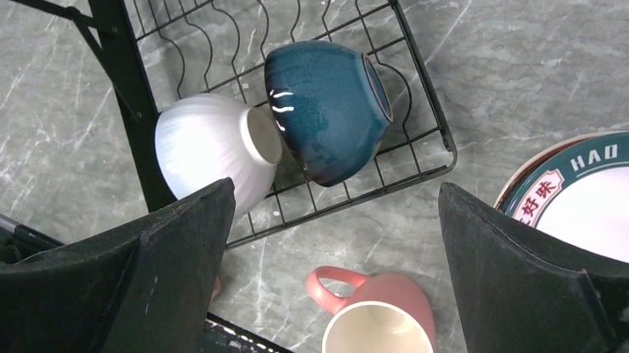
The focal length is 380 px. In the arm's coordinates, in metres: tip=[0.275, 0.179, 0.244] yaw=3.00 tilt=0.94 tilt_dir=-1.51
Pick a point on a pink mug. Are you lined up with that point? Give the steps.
Pink mug: at (382, 321)
Spot straight below the gripper: (407, 168)
Error right in the picture: about -0.024 m
Error up in the picture: about -0.146 m
Picture right, in the arm's axes = (cos(yaw), sin(yaw)) = (cos(3.00), sin(3.00)) = (-0.990, 0.141)
Picture up, in the arm's axes = (-sin(yaw), cos(yaw)) = (-0.141, -0.990)
Move = error right * picture right + error up * picture up = -0.024 * (-0.990, 0.141) + (-0.146) * (-0.141, -0.990) = (0.044, 0.141) m
New position = tip + move = (0.275, 0.179) + (0.044, 0.141) = (0.319, 0.320) m
Distance to move = sqrt(0.044^2 + 0.141^2) = 0.148 m
Lined up (within 0.02 m)? 0.148 >= 0.02, so no
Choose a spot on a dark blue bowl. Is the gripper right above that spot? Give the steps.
Dark blue bowl: at (327, 97)
Spot straight below the gripper: (407, 168)
Error right in the picture: about -0.042 m
Error up in the picture: about 0.054 m
Picture right, in the arm's axes = (cos(yaw), sin(yaw)) = (cos(3.00), sin(3.00)) = (-0.990, 0.141)
Picture up, in the arm's axes = (-sin(yaw), cos(yaw)) = (-0.141, -0.990)
Move = error right * picture right + error up * picture up = -0.042 * (-0.990, 0.141) + 0.054 * (-0.141, -0.990) = (0.034, -0.059) m
New position = tip + move = (0.275, 0.179) + (0.034, -0.059) = (0.309, 0.120) m
Distance to move = sqrt(0.034^2 + (-0.059)^2) = 0.068 m
Lined up (within 0.02 m)? 0.068 >= 0.02, so no
